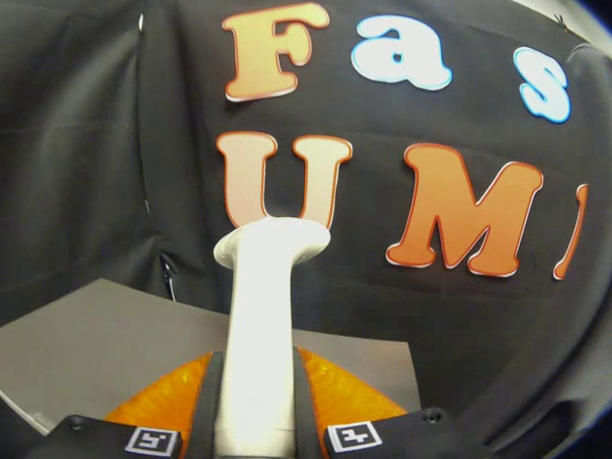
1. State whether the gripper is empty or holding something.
Holding something
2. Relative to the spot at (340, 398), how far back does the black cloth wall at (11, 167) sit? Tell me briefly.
Around 0.283 m deeper.
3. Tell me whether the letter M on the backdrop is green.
No, it's orange.
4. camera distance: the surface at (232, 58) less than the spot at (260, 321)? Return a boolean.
False
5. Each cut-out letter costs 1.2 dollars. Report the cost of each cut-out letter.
Each cut-out letter costs 1.2 dollars.
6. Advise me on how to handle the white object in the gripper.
Keep a steady grip on its narrow shaft so it doesn't slip or tilt.
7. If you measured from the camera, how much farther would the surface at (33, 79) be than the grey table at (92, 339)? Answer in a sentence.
It's 0.070 m farther away.
